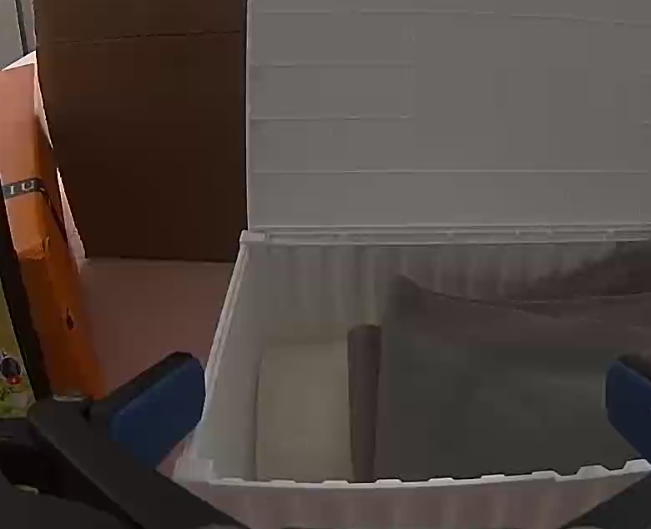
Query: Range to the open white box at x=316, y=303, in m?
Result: 0.237 m
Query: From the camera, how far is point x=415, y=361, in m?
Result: 0.202 m
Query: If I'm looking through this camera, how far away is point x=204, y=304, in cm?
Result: 34.9 cm
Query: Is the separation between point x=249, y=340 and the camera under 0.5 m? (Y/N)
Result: Y
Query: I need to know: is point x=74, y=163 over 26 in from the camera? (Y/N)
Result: N
